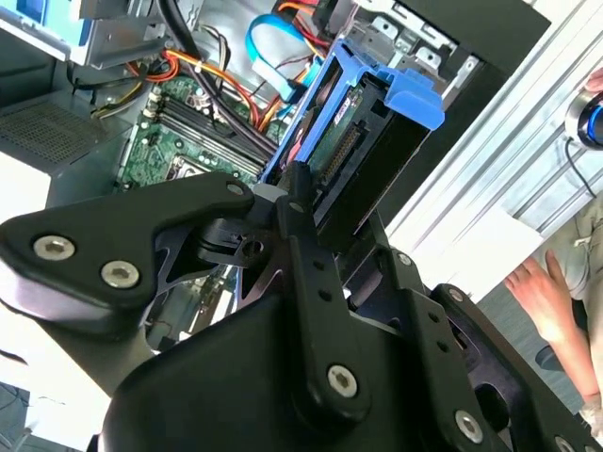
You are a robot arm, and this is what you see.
dist the point at (x=536, y=192) to the point at (x=491, y=249) (m)	0.091
the point at (x=536, y=192) observed depth (m)	0.450
the point at (x=491, y=249) depth value (m)	0.494
relative depth the point at (x=325, y=13) wrt the point at (x=195, y=264) (m)	0.106
camera range to the point at (x=364, y=292) (m)	0.125
